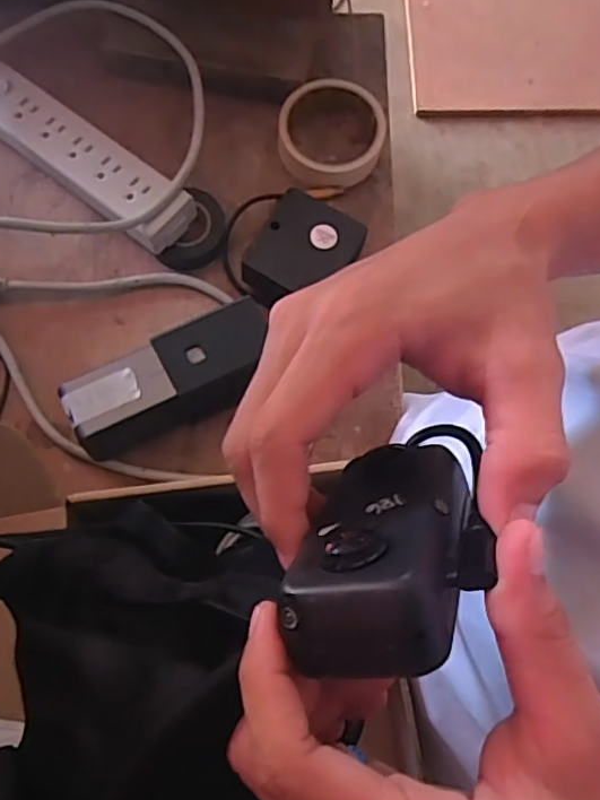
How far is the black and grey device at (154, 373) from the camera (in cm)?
49.5
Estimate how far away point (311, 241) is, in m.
0.50
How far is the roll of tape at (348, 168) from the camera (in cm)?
56.4
